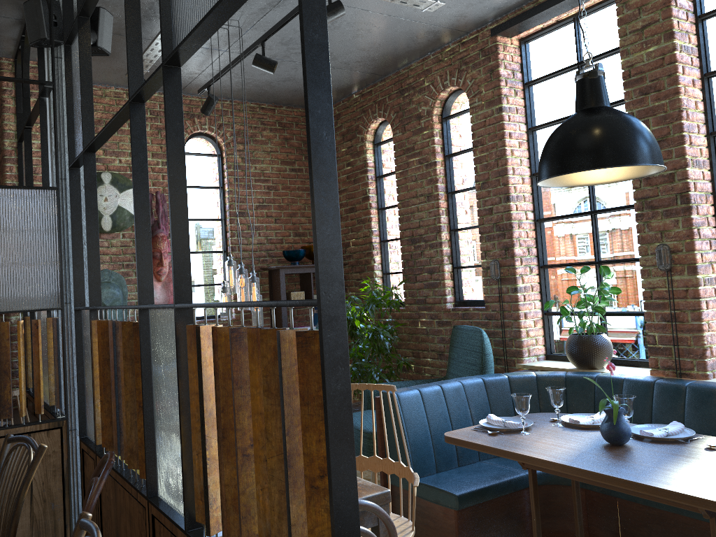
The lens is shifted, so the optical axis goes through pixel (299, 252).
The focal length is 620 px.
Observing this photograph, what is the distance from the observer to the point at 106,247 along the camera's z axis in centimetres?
525

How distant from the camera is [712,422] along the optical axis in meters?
3.10

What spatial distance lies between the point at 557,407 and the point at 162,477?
2.18 meters

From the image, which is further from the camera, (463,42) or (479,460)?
(463,42)

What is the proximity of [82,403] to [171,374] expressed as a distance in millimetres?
1272

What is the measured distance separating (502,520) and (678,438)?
39.5 inches

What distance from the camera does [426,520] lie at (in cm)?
332

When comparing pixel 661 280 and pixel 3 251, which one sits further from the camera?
pixel 661 280

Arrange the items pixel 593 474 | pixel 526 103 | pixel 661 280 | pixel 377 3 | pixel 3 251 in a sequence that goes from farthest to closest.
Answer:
pixel 526 103 > pixel 377 3 > pixel 661 280 > pixel 3 251 > pixel 593 474

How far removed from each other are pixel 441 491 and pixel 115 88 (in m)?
4.21

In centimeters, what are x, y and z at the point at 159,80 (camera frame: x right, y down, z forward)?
(-41, -50, 181)

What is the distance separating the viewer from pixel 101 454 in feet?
8.18

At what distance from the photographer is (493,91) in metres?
4.54

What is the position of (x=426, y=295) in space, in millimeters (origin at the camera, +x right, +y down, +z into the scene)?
(1070, 361, 5203)

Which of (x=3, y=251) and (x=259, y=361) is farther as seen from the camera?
(x=3, y=251)

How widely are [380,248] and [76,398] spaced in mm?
3203

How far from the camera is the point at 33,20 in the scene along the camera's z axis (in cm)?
353

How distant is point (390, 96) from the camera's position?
18.2 ft

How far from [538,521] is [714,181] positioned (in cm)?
215

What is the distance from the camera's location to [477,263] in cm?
490

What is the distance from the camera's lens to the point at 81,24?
8.68 feet

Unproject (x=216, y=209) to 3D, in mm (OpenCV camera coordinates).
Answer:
(-801, -416, 5932)

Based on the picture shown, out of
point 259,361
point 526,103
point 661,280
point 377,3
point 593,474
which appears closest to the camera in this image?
point 259,361
